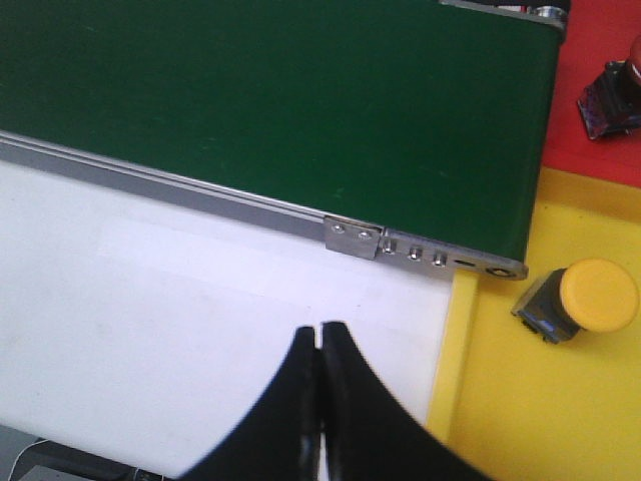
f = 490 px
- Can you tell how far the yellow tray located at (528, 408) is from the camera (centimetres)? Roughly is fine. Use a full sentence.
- The camera is separated from the yellow tray by 31 centimeters.
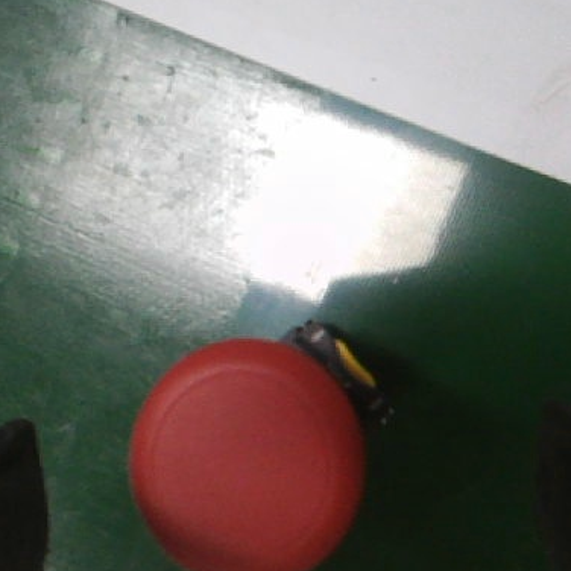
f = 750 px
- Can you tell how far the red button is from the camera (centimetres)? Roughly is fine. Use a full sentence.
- The camera is separated from the red button by 11 centimeters.
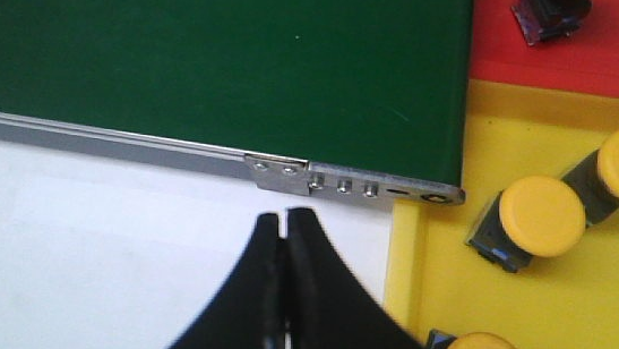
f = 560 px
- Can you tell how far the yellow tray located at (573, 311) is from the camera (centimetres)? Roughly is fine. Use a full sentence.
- The camera is separated from the yellow tray by 31 centimeters.
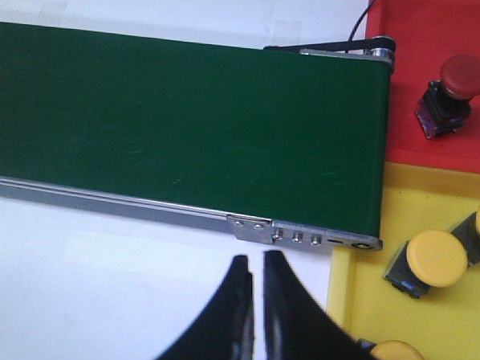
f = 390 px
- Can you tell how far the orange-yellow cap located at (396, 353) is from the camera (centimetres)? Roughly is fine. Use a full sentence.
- The camera is separated from the orange-yellow cap located at (396, 353) by 25 centimeters.
